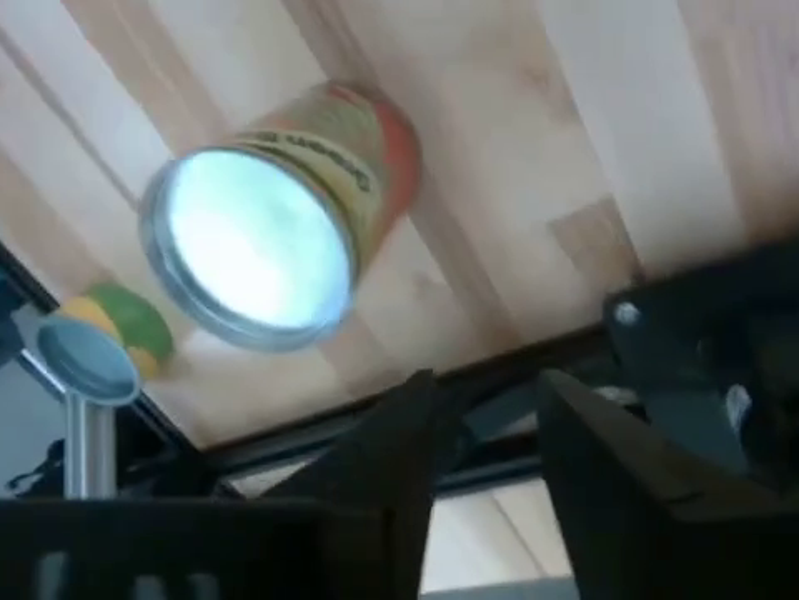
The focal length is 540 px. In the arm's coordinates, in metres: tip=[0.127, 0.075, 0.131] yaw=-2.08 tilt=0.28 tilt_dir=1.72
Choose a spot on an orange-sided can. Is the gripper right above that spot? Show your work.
Orange-sided can: at (275, 217)
Going straight down, the gripper lands at: (542, 179)
Gap right in the picture ~ -0.068 m
Gap up in the picture ~ 0.016 m, after correcting for the viewing angle (in raw pixels, the point is below the landing spot)
Picture right, in the arm's axes = (cos(yaw), sin(yaw)) = (cos(-2.08), sin(-2.08)) = (-0.487, -0.873)
Picture up, in the arm's axes = (-sin(yaw), cos(yaw)) = (0.873, -0.487)
Move = gap right * picture right + gap up * picture up = -0.068 * (-0.487, -0.873) + 0.016 * (0.873, -0.487) = (0.047, 0.052) m
Goal = tip + move = (0.127, 0.075) + (0.047, 0.052) = (0.174, 0.127) m
Length of the move = sqrt(0.047**2 + 0.052**2) = 0.070 m
Lined up (within 0.02 m)? 0.070 >= 0.02, so no
